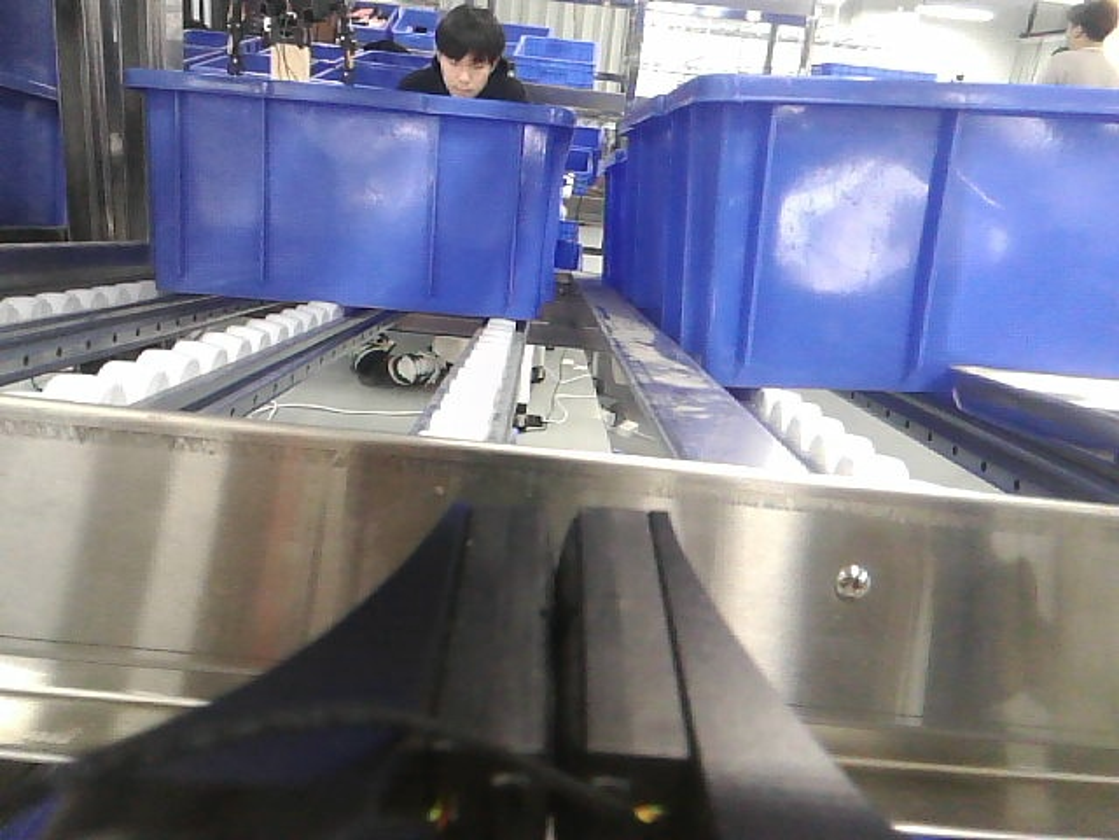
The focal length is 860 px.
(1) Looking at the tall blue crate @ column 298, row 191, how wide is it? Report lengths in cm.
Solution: 16.7 cm
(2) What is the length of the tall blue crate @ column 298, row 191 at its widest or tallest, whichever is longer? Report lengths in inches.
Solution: 12.9 in
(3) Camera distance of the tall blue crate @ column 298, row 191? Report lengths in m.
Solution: 0.698 m
